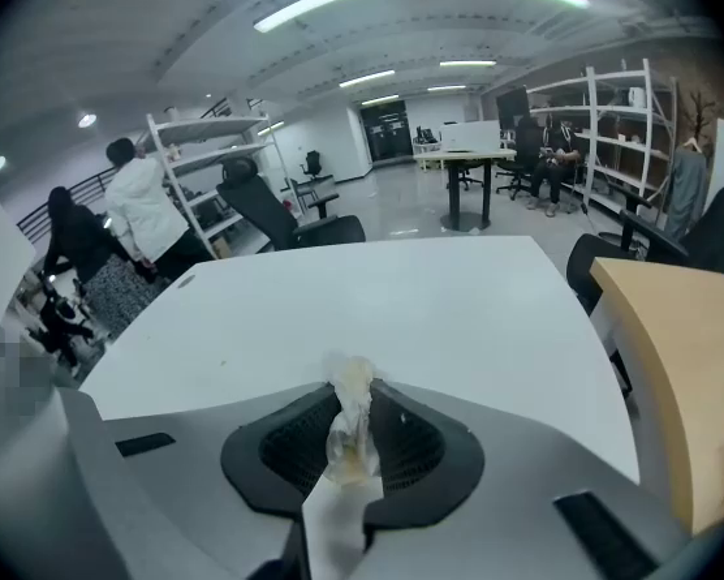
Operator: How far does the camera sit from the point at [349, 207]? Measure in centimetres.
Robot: 350.2 cm
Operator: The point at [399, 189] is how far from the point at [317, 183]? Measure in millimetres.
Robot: 3368 mm
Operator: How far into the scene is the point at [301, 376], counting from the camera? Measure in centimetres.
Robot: 15.6 cm
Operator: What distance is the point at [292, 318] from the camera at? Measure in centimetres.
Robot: 21.4 cm
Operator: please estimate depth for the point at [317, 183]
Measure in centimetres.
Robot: 583.2 cm
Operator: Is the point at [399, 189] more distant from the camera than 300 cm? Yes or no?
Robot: Yes
